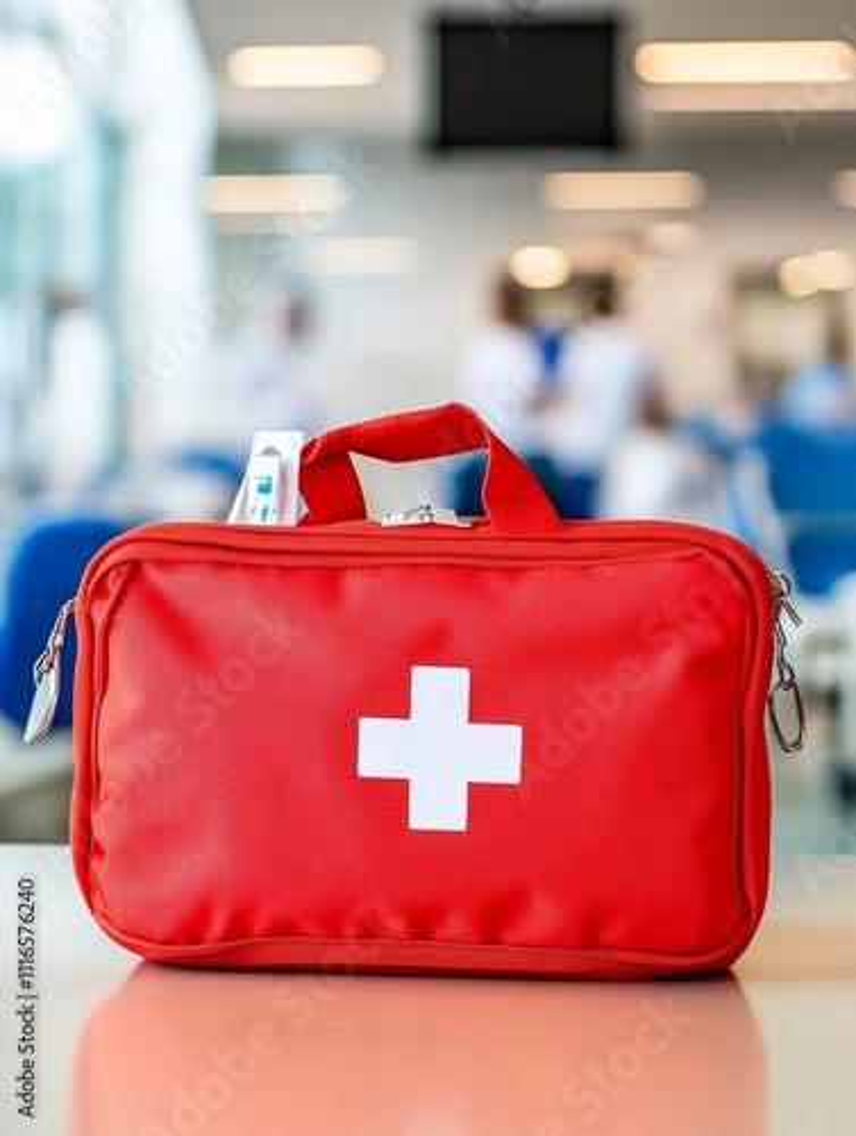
Prompt: please estimate depth for the red first aid kit
Tell me briefly.
Response: Maybe 91.4 cm.

Prompt: How far is the silver d-ring from me, looking through this camera? Answer in a sentence.
Response: I'd say 98.3 cm.

Prompt: Estimate the camera's range to the point at <512, 850>. Tell me briefly.
Response: Roughly 92.3 cm.

Prompt: how far away is the point at <559, 798> from the camera in this shot
Tell me briefly.
Response: About 92.0 cm from the camera.

Prompt: What distance is the point at <175, 921> from the camera at? Tell me briefly.
Response: Approximately 93.6 cm.

